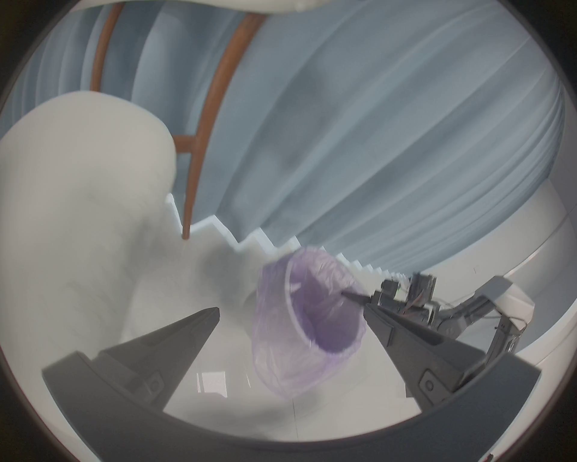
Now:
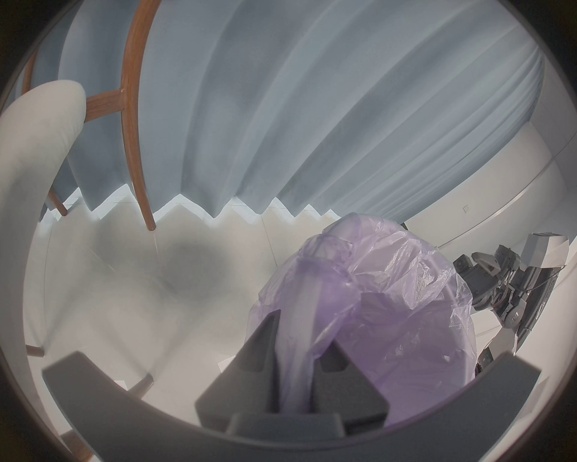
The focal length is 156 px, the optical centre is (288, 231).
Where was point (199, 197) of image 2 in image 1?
[231, 223]
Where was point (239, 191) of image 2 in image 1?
[264, 225]
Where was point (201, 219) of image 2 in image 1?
[227, 240]
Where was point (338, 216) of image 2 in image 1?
[347, 261]
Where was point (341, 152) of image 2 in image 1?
[356, 209]
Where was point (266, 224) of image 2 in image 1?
[280, 257]
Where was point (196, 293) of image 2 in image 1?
[209, 301]
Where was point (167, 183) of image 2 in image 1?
[208, 206]
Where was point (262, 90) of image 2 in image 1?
[299, 160]
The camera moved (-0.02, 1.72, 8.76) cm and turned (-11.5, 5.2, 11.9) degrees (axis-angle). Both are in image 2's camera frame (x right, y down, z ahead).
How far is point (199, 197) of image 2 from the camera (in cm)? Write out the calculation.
Same point in image 1: (231, 223)
Lens distortion: too large to triangulate
Estimated depth ≈ 44.5 cm
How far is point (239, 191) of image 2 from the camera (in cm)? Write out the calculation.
Same point in image 1: (264, 225)
Lens distortion: small
Without the rotation = (264, 225) rotated by (11.5, -5.2, -11.9) degrees = (244, 200)
Parallax in y = 200 − 191 = 9 px, too small to triangulate
Estimated depth ≈ 54.4 cm
